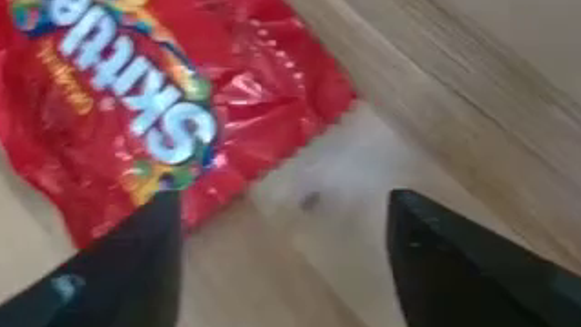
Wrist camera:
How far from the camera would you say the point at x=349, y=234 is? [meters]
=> 0.123
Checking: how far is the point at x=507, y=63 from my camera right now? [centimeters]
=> 11.6
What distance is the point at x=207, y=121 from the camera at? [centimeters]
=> 12.5
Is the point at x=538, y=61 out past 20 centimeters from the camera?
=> No
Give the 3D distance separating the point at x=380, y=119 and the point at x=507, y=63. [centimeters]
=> 2.6
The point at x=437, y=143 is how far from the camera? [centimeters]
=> 11.9
